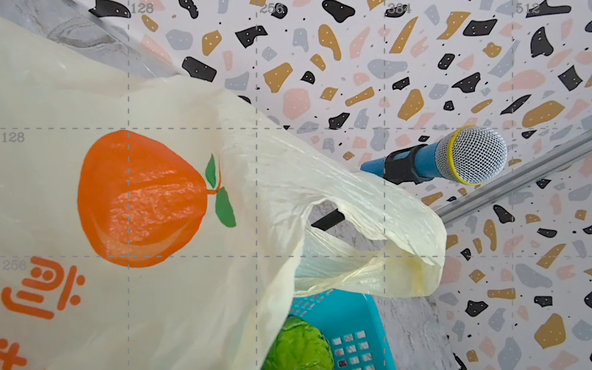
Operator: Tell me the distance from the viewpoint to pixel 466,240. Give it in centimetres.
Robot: 91.7 centimeters.
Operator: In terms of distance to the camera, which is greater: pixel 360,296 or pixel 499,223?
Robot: Pixel 499,223.
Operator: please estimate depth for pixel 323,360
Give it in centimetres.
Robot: 36.1 centimeters.
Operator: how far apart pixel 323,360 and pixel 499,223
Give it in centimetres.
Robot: 67.1 centimeters.
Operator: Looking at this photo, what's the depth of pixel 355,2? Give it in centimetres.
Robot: 54.8 centimeters.
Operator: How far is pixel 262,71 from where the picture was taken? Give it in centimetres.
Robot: 59.9 centimeters.
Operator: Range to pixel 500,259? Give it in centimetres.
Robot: 86.1 centimeters.
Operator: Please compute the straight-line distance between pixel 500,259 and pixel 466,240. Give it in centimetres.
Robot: 7.5 centimeters.
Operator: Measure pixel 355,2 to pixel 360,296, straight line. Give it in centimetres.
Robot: 37.6 centimeters.
